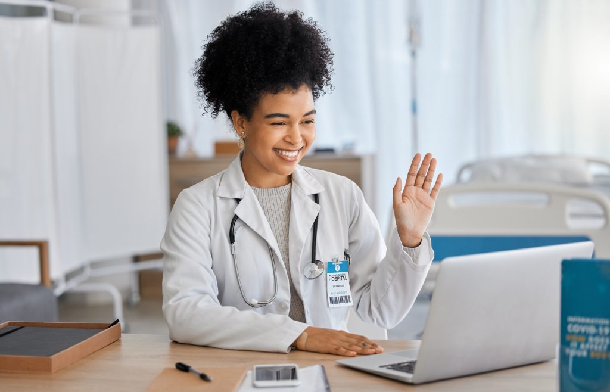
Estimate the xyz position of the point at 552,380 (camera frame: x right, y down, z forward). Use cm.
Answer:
(44, 33, 121)

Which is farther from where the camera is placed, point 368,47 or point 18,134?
point 368,47

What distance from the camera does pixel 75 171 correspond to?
4109mm

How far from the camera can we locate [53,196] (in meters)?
3.87

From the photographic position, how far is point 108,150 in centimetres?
421

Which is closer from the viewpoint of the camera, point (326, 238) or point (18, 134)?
point (326, 238)

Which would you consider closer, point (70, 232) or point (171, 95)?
point (70, 232)

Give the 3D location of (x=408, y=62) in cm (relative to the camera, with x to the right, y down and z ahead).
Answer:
(80, -102, 525)

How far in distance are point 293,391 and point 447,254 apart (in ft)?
6.80

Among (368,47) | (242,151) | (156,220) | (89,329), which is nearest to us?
(89,329)

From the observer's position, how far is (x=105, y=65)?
4141 mm

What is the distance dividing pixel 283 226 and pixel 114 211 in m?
2.75

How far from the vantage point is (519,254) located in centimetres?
113

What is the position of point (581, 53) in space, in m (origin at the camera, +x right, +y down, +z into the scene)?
(1.98, -1.02, 4.90)

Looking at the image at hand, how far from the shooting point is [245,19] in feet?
5.69

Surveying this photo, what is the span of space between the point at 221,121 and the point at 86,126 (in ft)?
4.84

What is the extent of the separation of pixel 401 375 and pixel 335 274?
48 cm

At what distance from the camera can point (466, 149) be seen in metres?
5.22

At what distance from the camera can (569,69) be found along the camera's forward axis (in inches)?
194

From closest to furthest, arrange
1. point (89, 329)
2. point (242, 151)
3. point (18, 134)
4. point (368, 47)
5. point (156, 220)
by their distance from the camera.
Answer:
1. point (89, 329)
2. point (242, 151)
3. point (18, 134)
4. point (156, 220)
5. point (368, 47)

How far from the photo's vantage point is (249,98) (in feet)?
5.59

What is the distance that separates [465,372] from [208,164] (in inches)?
148

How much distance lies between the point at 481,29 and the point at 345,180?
12.0 ft
